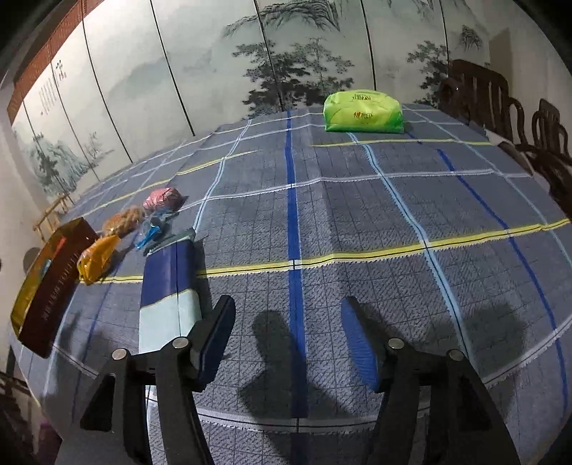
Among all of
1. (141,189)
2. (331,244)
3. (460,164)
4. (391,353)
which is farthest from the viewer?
(141,189)

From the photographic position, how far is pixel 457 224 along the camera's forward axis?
0.152 metres

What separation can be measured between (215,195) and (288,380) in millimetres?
223

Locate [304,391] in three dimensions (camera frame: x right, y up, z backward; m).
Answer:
(0.010, -0.080, -0.099)

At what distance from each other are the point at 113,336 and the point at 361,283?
216 mm

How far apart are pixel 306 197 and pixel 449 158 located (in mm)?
220

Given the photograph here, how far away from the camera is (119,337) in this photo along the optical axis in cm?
13.9

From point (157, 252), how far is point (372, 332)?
0.187 m

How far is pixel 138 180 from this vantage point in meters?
0.415

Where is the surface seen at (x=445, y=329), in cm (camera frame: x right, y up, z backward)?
(9.7, -5.3, -10.1)

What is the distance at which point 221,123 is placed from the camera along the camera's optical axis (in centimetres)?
97.7

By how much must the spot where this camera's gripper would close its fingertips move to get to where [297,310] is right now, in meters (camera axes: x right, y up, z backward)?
(0.005, -0.007, -0.006)

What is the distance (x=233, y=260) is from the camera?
0.579ft

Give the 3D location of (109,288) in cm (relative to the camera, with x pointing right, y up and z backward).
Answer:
(-19.8, -5.2, -18.3)

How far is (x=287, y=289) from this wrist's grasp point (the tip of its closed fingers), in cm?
1.9

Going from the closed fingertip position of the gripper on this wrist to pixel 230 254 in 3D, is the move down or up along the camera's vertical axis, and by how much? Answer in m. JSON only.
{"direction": "up", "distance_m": 0.026}

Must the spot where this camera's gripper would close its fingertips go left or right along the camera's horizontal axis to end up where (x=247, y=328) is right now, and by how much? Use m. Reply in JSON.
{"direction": "left", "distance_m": 0.026}

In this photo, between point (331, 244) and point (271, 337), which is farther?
point (331, 244)

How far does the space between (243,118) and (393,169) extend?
0.974 metres

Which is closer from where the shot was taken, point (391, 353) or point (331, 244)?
point (391, 353)

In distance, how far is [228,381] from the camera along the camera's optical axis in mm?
109

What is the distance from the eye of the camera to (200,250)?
0.194 metres

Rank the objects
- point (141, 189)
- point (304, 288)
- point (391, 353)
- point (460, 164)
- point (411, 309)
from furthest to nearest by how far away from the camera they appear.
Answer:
point (141, 189), point (460, 164), point (304, 288), point (411, 309), point (391, 353)

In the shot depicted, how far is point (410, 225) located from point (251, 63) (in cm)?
103.0

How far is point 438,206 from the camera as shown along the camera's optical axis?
0.561 feet

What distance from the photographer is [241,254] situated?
179 mm
